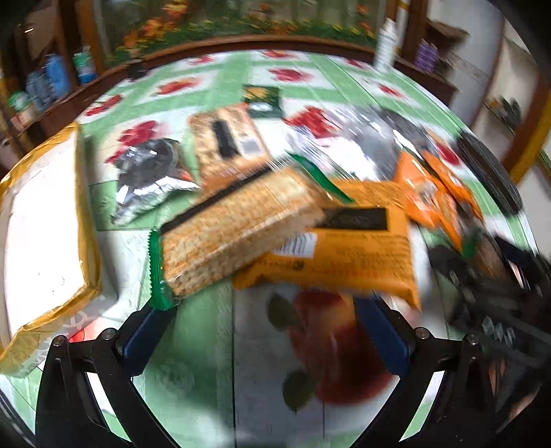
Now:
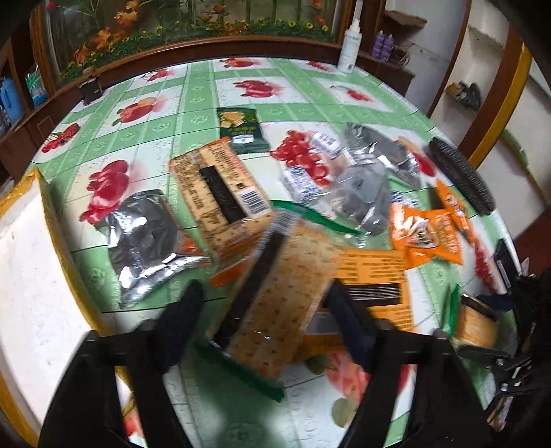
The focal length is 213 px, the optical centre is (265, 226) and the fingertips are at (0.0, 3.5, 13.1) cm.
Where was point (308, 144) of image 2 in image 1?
[322, 115]
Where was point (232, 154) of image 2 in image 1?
[245, 114]
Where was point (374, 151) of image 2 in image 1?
[386, 123]
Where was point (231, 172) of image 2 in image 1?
[239, 125]
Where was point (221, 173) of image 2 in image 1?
[230, 125]
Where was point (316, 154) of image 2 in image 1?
[328, 124]
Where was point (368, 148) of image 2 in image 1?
[381, 120]
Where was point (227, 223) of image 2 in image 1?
[221, 159]
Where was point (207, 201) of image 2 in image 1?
[209, 144]
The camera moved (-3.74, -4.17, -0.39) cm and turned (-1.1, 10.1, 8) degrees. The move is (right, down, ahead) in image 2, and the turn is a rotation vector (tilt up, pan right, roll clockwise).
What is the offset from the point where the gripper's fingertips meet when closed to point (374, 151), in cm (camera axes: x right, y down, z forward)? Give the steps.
Match in image 1: (386, 123)
Lens distortion: too large to triangulate
Depth ≈ 20.1 cm
Right of the camera ≈ 12.0 cm
Down from the camera ≈ -8.1 cm
From the fingertips = (right, down, depth) - fingertips = (12.0, -8.1, 20.1) - (0.0, 3.5, 13.1) = (12.0, -11.6, 7.0) cm
Between the fingers? no
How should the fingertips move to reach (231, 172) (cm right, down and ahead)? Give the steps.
Match in image 1: (239, 125)
Lens distortion: too large to triangulate
Depth ≈ 16.4 cm
Right of the camera ≈ -2.7 cm
Down from the camera ≈ -4.3 cm
From the fingertips = (right, down, depth) - fingertips = (-2.7, -4.3, 16.4) - (0.0, 3.5, 13.1) = (-2.7, -7.8, 3.3) cm
Between the fingers? no
